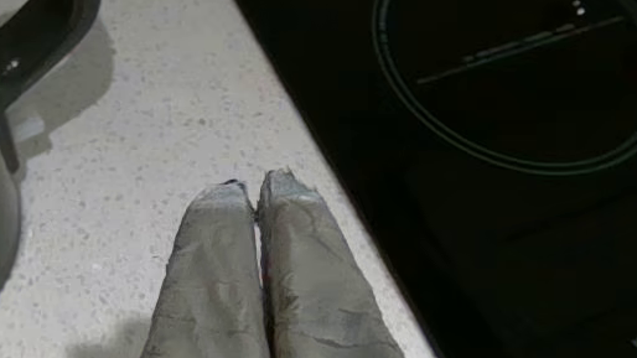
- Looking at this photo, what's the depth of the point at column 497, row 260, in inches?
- About 17.9 inches from the camera.
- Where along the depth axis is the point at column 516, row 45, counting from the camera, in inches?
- It's roughly 21.2 inches from the lens.
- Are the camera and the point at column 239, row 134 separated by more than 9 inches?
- Yes
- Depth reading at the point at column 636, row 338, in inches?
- 17.7 inches, roughly.
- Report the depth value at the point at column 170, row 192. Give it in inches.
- Around 16.9 inches.
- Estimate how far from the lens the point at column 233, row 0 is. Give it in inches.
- It's about 20.0 inches away.
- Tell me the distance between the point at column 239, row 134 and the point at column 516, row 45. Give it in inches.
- They're about 7.6 inches apart.
